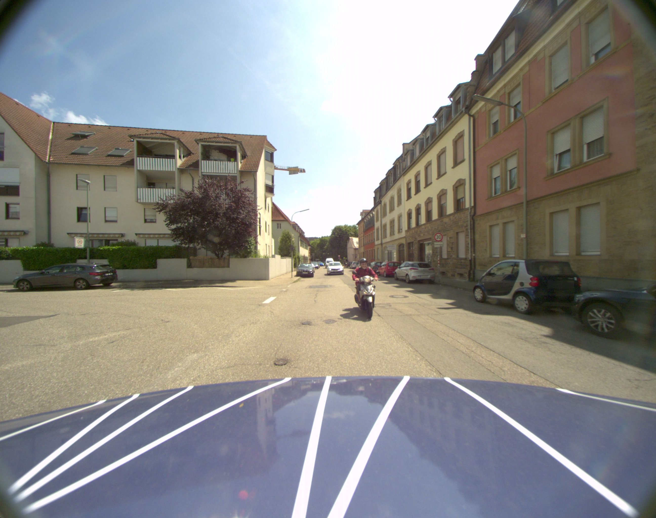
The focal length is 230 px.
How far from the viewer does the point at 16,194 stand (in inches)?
701

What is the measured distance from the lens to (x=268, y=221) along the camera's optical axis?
2858 centimetres

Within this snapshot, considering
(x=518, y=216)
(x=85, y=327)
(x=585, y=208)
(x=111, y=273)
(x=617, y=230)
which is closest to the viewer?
(x=85, y=327)

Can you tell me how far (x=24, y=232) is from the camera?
1773 cm

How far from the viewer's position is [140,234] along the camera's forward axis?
1971cm

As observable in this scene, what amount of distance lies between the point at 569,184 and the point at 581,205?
1.04 metres

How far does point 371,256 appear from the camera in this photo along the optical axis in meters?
46.5

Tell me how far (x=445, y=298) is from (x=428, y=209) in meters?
13.6

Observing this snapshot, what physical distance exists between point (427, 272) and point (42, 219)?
96.9ft

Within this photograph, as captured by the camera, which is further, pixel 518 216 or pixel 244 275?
pixel 244 275

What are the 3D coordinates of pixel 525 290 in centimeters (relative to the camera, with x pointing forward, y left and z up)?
(627, -533, -78)

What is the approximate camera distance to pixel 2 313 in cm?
757

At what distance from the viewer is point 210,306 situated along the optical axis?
8.22 meters

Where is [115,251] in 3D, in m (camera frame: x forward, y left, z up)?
(16.00, 14.82, 0.68)

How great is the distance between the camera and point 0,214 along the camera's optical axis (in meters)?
17.5

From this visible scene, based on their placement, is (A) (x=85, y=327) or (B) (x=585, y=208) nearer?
(A) (x=85, y=327)

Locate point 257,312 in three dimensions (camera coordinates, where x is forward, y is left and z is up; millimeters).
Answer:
(7416, 2318, -1631)

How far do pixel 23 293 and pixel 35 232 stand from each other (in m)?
9.28

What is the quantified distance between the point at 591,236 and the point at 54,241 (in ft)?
111

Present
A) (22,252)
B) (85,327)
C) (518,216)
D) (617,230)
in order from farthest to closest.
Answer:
(22,252), (518,216), (617,230), (85,327)

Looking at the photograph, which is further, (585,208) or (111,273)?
(111,273)

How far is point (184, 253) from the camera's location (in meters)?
18.1

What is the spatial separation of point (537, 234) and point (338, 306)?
9.60m
